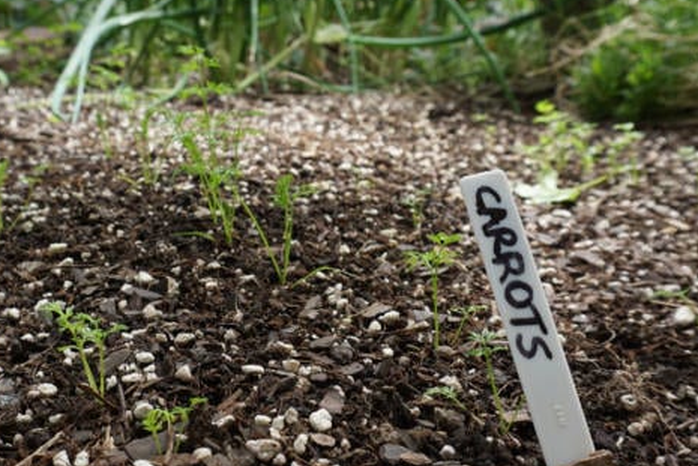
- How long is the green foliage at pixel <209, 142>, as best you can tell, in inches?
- around 3.5 inches
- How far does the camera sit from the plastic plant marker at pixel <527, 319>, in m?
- 0.321 meters or so.
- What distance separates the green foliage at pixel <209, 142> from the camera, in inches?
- 17.2 inches or so.
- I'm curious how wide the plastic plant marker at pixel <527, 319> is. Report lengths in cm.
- Somewhere near 1.5 centimeters.
